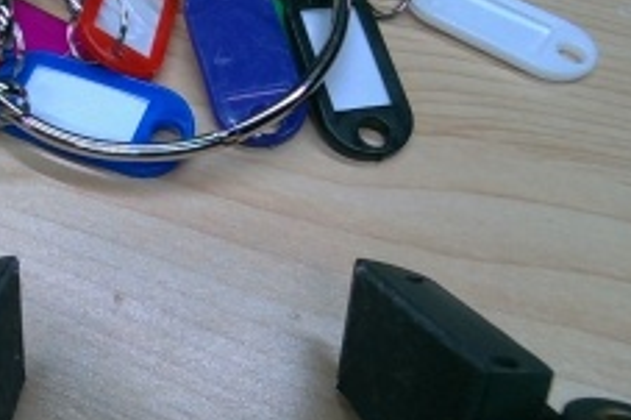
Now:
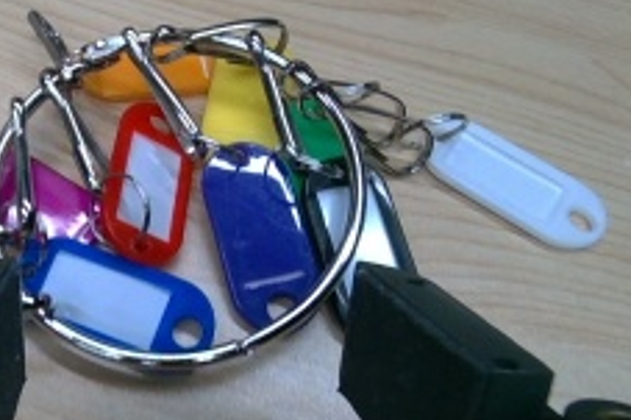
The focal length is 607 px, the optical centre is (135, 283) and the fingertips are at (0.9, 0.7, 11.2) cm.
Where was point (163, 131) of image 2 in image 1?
out of view
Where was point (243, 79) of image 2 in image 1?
out of view
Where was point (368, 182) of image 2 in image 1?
[352, 7]
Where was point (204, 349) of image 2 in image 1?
[182, 142]
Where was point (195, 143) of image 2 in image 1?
out of view
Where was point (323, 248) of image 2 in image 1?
[307, 63]
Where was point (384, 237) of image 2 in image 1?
[373, 64]
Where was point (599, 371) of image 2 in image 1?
[596, 184]
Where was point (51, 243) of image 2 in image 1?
[29, 57]
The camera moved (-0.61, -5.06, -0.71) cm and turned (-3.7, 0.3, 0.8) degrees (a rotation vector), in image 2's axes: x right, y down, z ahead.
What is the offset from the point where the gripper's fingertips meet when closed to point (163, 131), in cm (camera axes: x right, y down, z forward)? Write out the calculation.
Match in image 1: out of view, so can't triangulate
Depth ≈ 15.6 cm
Right of the camera = (x - centre x) · depth / focal length = (163 - 135) · 15.6 / 607 = 0.7 cm
Down from the camera = (y - centre y) · depth / focal length = (131 - 283) · 15.6 / 607 = -3.9 cm
Offset = (right, down, depth) - fingertips = (0.7, -3.9, 15.6) - (0.9, 0.7, 11.2) = (-0.2, -4.6, 4.4) cm
Would closing now pinch that exact spot? no
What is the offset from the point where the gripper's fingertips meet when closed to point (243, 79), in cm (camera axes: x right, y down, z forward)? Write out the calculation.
Match in image 1: out of view, so can't triangulate
Depth ≈ 16.1 cm
Right of the camera = (x - centre x) · depth / focal length = (243 - 135) · 16.1 / 607 = 2.9 cm
Down from the camera = (y - centre y) · depth / focal length = (79 - 283) · 16.1 / 607 = -5.4 cm
Offset = (right, down, depth) - fingertips = (2.9, -5.4, 16.1) - (0.9, 0.7, 11.2) = (2.0, -6.1, 4.9) cm
Would closing now pinch that exact spot? no
